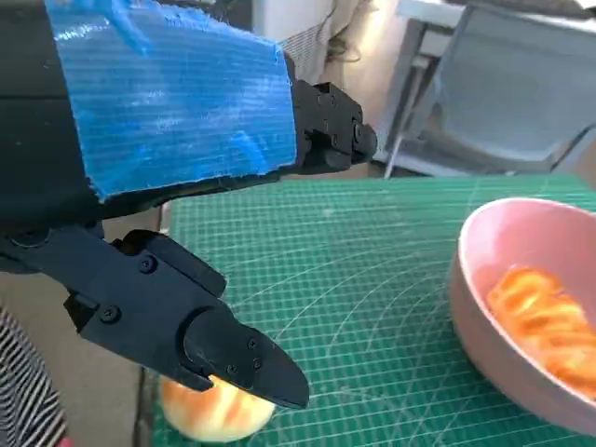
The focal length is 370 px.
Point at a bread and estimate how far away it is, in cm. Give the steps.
Position in the image: (222, 413)
Edges: (163, 409), (274, 409)
Size in the image = 274 − 163 = 111 px
Real size ≈ 7.0 cm
Distance from the camera = focal length × real size / size in the image = 370 × 7.0 / 111 = 23.3 cm
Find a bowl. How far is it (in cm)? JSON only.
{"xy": [545, 235], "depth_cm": 32.7}
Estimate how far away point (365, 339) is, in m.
0.315
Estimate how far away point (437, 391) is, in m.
0.290
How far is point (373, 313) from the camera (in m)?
0.335
